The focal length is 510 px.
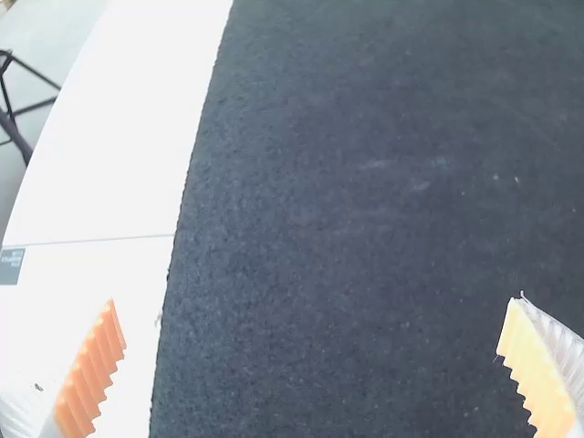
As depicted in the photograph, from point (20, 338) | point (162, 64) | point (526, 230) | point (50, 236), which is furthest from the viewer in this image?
point (162, 64)

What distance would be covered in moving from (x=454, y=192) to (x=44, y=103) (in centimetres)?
208.3

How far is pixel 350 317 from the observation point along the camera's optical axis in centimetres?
37.5

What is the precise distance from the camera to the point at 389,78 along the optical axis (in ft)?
1.635

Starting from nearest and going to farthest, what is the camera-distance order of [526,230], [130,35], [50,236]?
[526,230]
[50,236]
[130,35]

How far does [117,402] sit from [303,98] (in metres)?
0.345

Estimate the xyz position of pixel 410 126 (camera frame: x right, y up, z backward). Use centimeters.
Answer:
(9.0, 9.6, -46.0)

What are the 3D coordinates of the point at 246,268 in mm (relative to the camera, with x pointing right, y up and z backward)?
(-56, -33, -410)

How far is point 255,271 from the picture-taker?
0.408m

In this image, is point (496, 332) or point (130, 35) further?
point (130, 35)

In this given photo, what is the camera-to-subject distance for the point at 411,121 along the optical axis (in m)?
0.463

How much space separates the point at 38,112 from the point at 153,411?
202.7 centimetres

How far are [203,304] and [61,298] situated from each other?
0.167 metres

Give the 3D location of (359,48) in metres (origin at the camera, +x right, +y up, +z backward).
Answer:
(0.050, 0.200, -0.530)

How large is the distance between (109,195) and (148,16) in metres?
0.344

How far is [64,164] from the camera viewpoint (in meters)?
0.538

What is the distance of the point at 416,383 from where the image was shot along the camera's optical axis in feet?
1.117

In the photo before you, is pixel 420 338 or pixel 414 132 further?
pixel 414 132

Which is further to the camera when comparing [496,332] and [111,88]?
[111,88]

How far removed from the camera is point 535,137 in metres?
0.433

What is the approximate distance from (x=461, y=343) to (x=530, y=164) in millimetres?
181

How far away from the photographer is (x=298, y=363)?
0.362 metres

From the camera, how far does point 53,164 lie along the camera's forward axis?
54.3 cm
